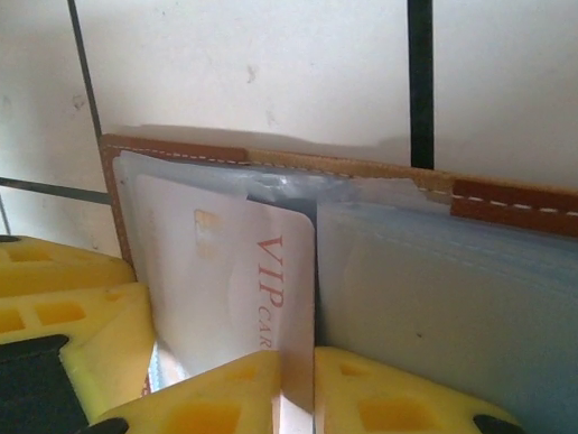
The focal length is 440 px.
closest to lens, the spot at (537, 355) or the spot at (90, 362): the spot at (537, 355)
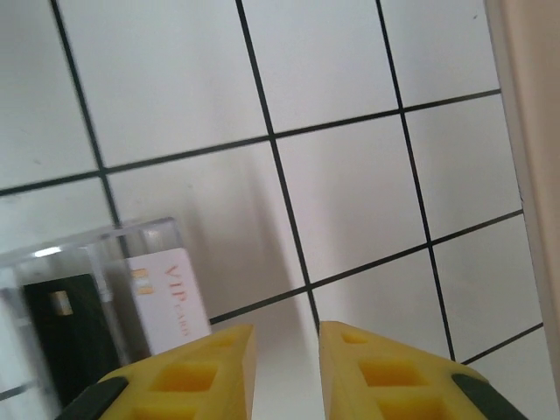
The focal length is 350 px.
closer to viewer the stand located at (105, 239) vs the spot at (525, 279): the stand located at (105, 239)
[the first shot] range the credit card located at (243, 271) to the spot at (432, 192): 4.3 centimeters
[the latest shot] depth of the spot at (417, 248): 25.3 centimeters
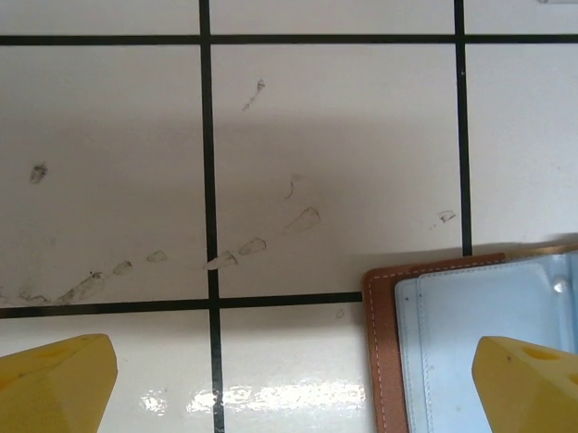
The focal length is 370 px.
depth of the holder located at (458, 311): 13.5 centimeters
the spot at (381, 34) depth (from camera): 14.3 centimeters
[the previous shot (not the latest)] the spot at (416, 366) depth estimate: 6.6 centimeters
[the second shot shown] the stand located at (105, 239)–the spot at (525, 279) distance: 32.0 centimeters
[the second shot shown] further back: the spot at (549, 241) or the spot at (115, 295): the spot at (549, 241)
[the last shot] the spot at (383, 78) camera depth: 14.3 centimeters
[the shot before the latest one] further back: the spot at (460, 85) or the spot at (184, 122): the spot at (460, 85)
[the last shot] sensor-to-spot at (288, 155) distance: 14.1 centimeters
